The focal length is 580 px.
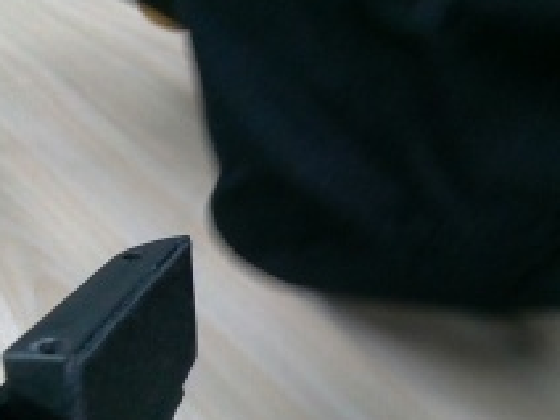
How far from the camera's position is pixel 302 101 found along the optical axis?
0.508 ft

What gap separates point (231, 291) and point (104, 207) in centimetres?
9.0

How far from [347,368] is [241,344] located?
0.042 meters

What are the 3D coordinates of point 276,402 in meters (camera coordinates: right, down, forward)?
(-0.001, 0.067, 0.198)

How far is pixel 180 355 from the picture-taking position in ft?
0.301

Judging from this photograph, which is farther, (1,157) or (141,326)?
(1,157)

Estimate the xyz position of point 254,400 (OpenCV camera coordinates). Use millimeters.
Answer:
(-8, 66, 201)

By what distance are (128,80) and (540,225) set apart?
28.5 centimetres

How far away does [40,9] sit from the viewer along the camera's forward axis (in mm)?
463

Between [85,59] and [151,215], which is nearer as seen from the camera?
[151,215]

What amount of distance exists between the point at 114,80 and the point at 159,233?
142 millimetres

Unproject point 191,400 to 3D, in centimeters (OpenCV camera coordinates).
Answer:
(-3.1, 6.7, 20.7)

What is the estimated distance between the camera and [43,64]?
40.1 centimetres

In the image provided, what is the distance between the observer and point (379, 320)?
210 millimetres

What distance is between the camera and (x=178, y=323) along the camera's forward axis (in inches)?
3.57

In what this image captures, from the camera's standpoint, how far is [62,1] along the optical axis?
1.532 ft

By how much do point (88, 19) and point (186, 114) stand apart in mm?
161

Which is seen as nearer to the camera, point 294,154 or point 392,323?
point 294,154

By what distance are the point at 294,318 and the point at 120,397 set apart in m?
0.149

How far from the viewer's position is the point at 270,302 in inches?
8.97

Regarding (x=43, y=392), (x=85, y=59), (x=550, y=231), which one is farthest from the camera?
(x=85, y=59)

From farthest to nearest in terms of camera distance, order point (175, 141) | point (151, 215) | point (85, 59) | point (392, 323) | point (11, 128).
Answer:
1. point (85, 59)
2. point (11, 128)
3. point (175, 141)
4. point (151, 215)
5. point (392, 323)

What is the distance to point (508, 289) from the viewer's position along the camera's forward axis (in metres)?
0.158
